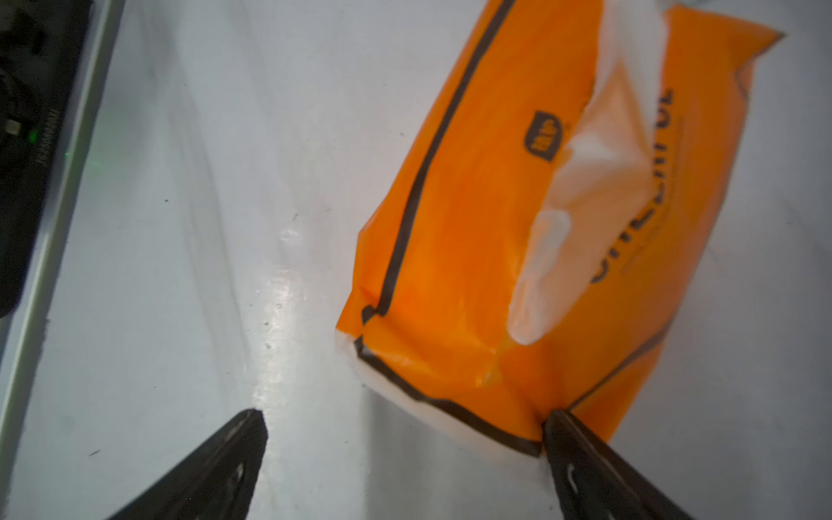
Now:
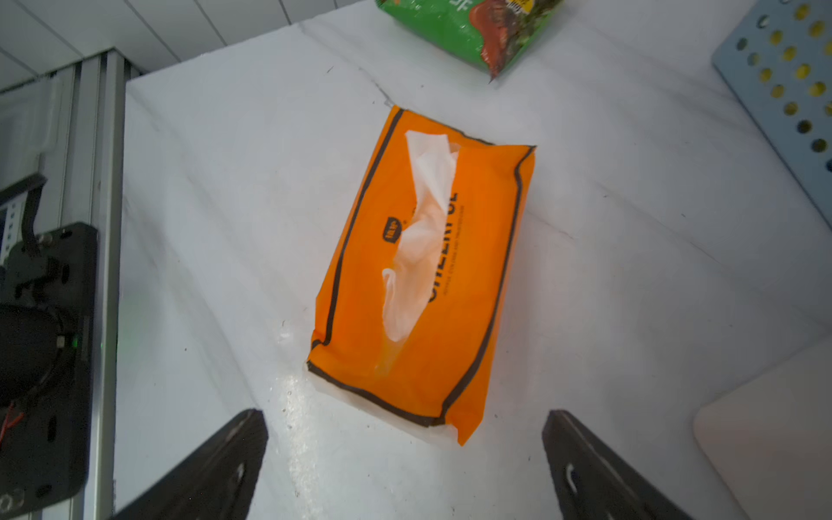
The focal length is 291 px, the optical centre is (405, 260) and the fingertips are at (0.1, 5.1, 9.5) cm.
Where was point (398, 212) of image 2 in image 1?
[556, 104]
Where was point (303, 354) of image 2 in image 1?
[311, 268]
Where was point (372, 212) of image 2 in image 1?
[498, 95]
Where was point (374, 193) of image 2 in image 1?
[501, 59]
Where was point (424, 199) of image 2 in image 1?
[607, 87]
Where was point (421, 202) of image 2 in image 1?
[600, 92]
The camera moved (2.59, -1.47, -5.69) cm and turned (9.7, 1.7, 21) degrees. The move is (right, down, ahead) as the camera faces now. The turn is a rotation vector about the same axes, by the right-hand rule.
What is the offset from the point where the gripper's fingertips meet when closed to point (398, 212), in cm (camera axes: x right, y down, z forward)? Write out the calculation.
In image 1: (556, 104)
Lens distortion: small
With the camera's turn undone = (556, 104) rotated by (-9.7, -1.7, -21) degrees = (483, 126)
Disparity in y = 126 − 212 = -86 px
Pixels from centre = 126 − 260 = -134 px
Depth = (focal length × move down − pixels from centre × move ahead) / disparity = (291 × (-1.47) − (-134) × (-5.69)) / (-86) = (-427.77 − 762.46) / (-86) = -1190.23 / (-86) = 13.8 cm
Right of the camera ≈ -0.3 cm
Down from the camera ≈ -2.1 cm
Offset = (right, down, depth) − fingertips = (-0.3, -2.1, 13.8) − (0.1, 5.1, 9.5) = (-0.4, -7.2, 4.3) cm
Between the fingers? no
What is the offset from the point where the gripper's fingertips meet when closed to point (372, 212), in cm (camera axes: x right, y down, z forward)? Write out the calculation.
In image 1: (498, 95)
Lens distortion: small
With the camera's turn undone = (498, 95) rotated by (-9.7, -1.7, -21) degrees = (431, 137)
Disparity in y = 137 − 212 = -75 px
Pixels from centre = 137 − 260 = -123 px
Depth = (focal length × move down − pixels from centre × move ahead) / disparity = (291 × (-1.47) − (-123) × (-5.69)) / (-75) = (-427.77 − 699.87) / (-75) = -1127.64 / (-75) = 15.0 cm
Right of the camera ≈ -1.7 cm
Down from the camera ≈ -2.3 cm
Offset = (right, down, depth) − fingertips = (-1.7, -2.3, 15.0) − (0.1, 5.1, 9.5) = (-1.8, -7.4, 5.5) cm
Between the fingers? no
